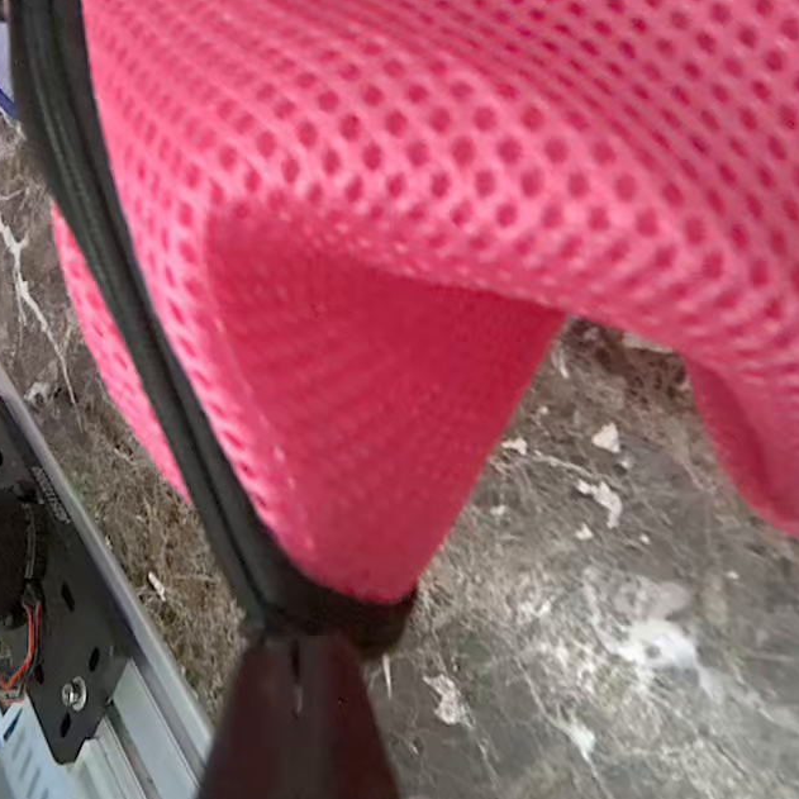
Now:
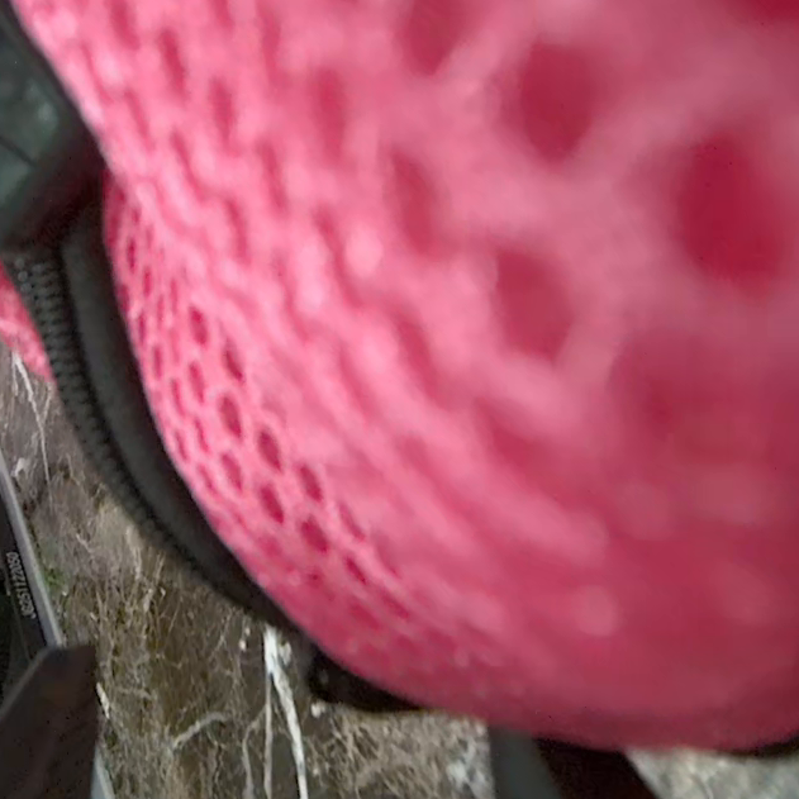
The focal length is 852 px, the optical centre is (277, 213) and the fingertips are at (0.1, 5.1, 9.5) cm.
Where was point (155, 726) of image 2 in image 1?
[218, 598]
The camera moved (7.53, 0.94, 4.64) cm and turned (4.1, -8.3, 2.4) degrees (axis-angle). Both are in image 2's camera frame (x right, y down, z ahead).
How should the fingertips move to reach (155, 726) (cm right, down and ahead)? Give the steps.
In image 1: (218, 598)
Lens distortion: small
With the camera's turn undone = (218, 598) rotated by (-4.1, 8.3, -2.4) degrees = (360, 674)
Disparity in x = 360 − 155 = 205 px
Pixels from centre = 360 − 277 = 83 px
Depth = (focal length × move right − pixels from centre × move ahead) ÷ disparity = (852 × 7.53 − 83 × 4.64) ÷ 205 = (6415.56 − 385.12) ÷ 205 = 6030.44 ÷ 205 = 29.4 cm
Right of the camera ≈ -4.3 cm
Down from the camera ≈ 16.5 cm
Offset = (right, down, depth) − fingertips = (-4.3, 16.5, 29.4) − (0.1, 5.1, 9.5) = (-4.4, 11.4, 19.9) cm
Would closing now pinch that exact spot? no
